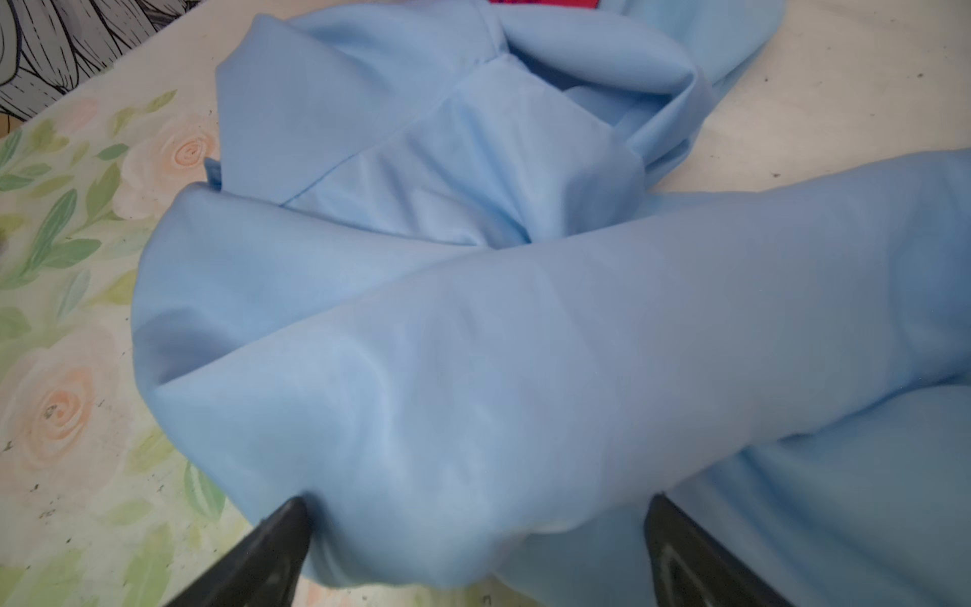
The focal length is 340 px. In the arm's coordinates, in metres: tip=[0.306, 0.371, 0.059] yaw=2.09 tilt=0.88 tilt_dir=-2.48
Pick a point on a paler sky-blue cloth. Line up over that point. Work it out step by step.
Paler sky-blue cloth: pixel (467, 342)
Going straight down, the gripper lands at: (472, 513)
Offset right in the picture ~ 0.003 m
Offset up in the picture ~ 0.037 m
Picture right, in the arm's axes = (cos(yaw), sin(yaw)) = (cos(2.09), sin(2.09)) = (-0.496, 0.868)
Picture up, in the arm's axes = (-sin(yaw), cos(yaw)) = (-0.868, -0.496)
Move = offset right * picture right + offset up * picture up = 0.003 * (-0.496, 0.868) + 0.037 * (-0.868, -0.496) = (-0.034, -0.016) m
New position = tip + move = (0.306, 0.371) + (-0.034, -0.016) = (0.272, 0.355) m
Length of the move = sqrt((-0.034)**2 + (-0.016)**2) = 0.038 m
Lined up before moving (within 0.02 m)? 0.038 >= 0.02, so no
